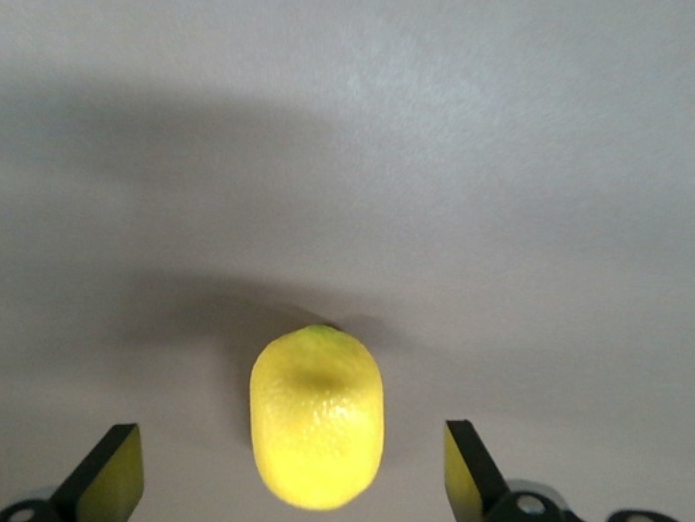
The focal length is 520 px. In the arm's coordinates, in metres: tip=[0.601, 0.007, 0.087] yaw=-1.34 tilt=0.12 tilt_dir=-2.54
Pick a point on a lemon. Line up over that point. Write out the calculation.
Lemon: at (314, 417)
Spot straight below the gripper: (295, 367)
Gap right in the image ~ 0.007 m
Gap up in the image ~ -0.017 m
Image right, in the arm's axes = (cos(yaw), sin(yaw)) = (cos(-1.34), sin(-1.34)) = (0.229, -0.973)
Image up, in the arm's axes = (-sin(yaw), cos(yaw)) = (0.973, 0.229)
Move = gap right * image right + gap up * image up = 0.007 * (0.229, -0.973) + (-0.017) * (0.973, 0.229) = (-0.015, -0.011) m
New position = tip + move = (0.601, 0.007) + (-0.015, -0.011) = (0.586, -0.004) m
Length of the move = sqrt((-0.015)**2 + (-0.011)**2) = 0.019 m
Lined up before the move (within 0.02 m)? 0.019 < 0.02, so yes
